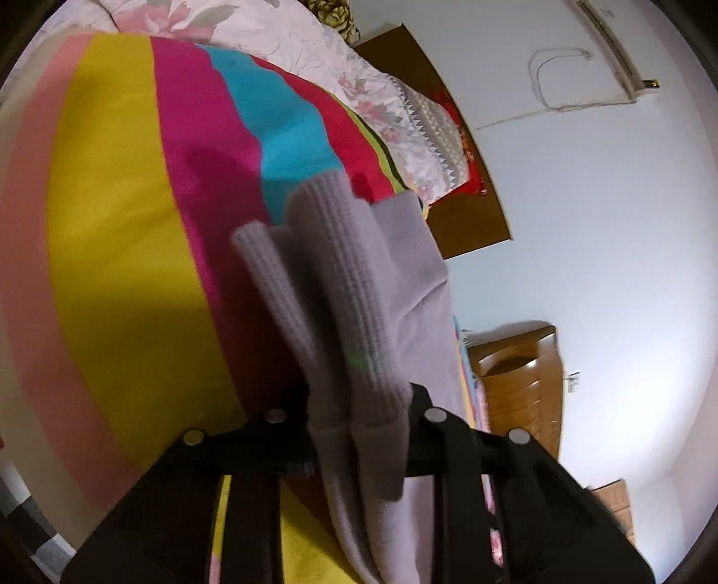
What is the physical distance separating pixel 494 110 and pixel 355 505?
5.505 feet

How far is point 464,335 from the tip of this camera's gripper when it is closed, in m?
1.68

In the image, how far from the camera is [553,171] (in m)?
1.13

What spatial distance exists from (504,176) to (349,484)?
1.59 metres

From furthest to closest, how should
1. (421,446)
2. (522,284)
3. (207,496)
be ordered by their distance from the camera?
(522,284) > (421,446) > (207,496)

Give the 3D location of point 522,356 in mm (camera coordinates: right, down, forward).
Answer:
(1017, 363, 1459)

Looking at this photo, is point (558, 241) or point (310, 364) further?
point (558, 241)

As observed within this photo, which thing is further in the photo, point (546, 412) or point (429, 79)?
point (546, 412)

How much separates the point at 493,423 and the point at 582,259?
1.20 meters

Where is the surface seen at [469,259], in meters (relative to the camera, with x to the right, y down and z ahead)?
(0.642, -0.212, 1.483)

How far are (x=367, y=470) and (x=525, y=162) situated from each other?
1.63 metres

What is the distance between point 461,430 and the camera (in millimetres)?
71

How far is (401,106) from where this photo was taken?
3.013ft

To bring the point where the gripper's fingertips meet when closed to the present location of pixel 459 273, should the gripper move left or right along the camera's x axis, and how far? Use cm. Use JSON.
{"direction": "right", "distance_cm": 59.4}

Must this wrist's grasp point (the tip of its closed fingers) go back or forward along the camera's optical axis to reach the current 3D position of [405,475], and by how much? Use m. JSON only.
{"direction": "back", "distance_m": 0.063}

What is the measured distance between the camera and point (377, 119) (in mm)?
864

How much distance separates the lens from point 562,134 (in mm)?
1017

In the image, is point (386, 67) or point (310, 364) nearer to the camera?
point (310, 364)

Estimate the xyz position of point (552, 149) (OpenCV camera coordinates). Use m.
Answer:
(1.077, -0.812, 1.082)

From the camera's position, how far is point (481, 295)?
152.9 centimetres

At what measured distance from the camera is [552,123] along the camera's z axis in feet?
3.34

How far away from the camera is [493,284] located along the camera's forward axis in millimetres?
1480

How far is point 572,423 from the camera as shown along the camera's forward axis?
1551mm

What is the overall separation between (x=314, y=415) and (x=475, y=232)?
1528 millimetres

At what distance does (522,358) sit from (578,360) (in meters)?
0.51

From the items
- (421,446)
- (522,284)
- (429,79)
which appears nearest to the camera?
(421,446)

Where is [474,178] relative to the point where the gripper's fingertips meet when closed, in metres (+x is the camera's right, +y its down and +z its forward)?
(0.595, -0.636, 1.092)
